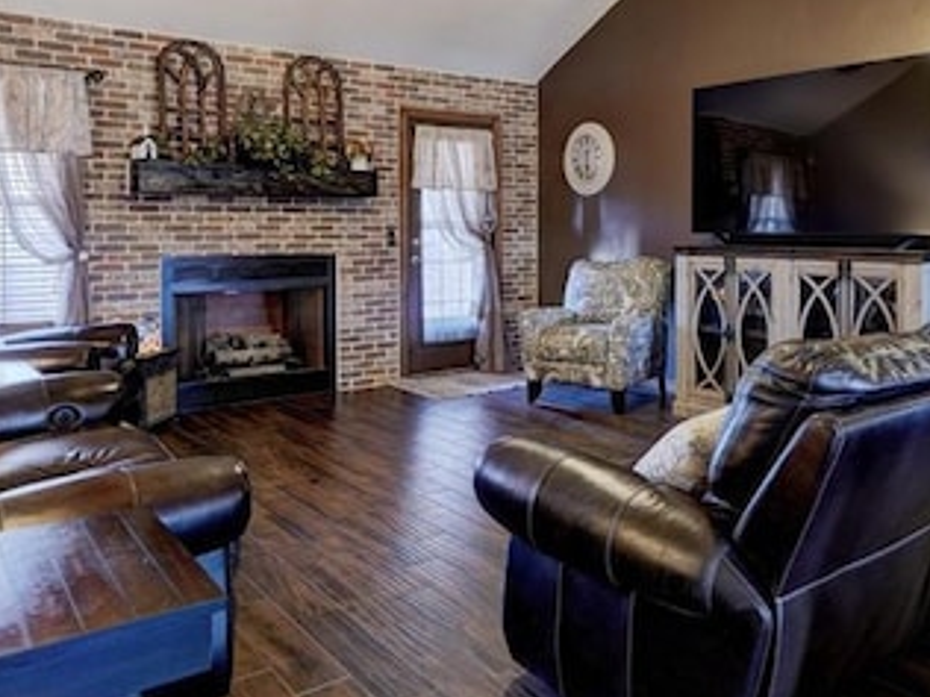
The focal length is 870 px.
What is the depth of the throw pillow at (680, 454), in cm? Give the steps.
Opposite edges: (725, 404), (698, 493)
Actual size ~ 21.7 cm
Apparent size = sqrt((725 - 698)**2 + (493 - 404)**2) = 93 px
Depth = focal length * actual size / apparent size = 870 * 21.7 / 93 = 203.0 cm
